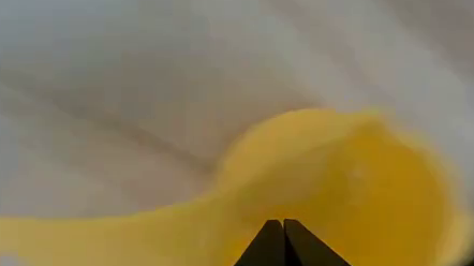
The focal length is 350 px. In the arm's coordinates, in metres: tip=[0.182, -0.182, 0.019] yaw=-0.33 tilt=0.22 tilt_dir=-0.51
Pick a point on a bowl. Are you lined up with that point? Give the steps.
Bowl: pixel (252, 201)
Going straight down, the gripper lands at: (249, 184)
Gap right in the image ≈ 0.002 m
Gap up in the image ≈ -0.008 m
Image right, in the arm's axes = (cos(yaw), sin(yaw)) = (cos(-0.33), sin(-0.33)) = (0.946, -0.324)
Image up, in the arm's axes = (-sin(yaw), cos(yaw)) = (0.324, 0.946)
Move = gap right × image right + gap up × image up = 0.002 × (0.946, -0.324) + (-0.008) × (0.324, 0.946) = (-0.001, -0.008) m
Target = tip + move = (0.182, -0.182) + (-0.001, -0.008) = (0.181, -0.190) m
Distance to move = √((-0.001)² + (-0.008)²) = 0.008 m
Lined up (within 0.02 m)? 0.008 < 0.02, so yes
